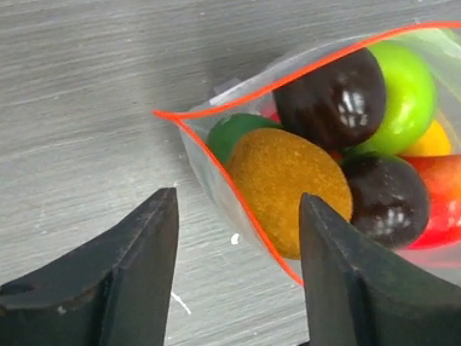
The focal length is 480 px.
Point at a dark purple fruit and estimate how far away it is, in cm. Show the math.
Pixel: (333, 107)
Endpoints: (319, 69), (354, 145)
Size in pixels = √((354 − 319)² + (145 − 69)²) = 84 px
Physical size ≈ 4.5 cm
Distance from the camera = focal length × physical size ÷ size in pixels = 480 × 4.5 ÷ 84 = 25.7 cm
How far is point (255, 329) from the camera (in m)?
0.418
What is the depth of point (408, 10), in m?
0.434
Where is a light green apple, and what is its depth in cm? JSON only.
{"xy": [410, 88], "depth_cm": 28.8}
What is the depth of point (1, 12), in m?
0.331
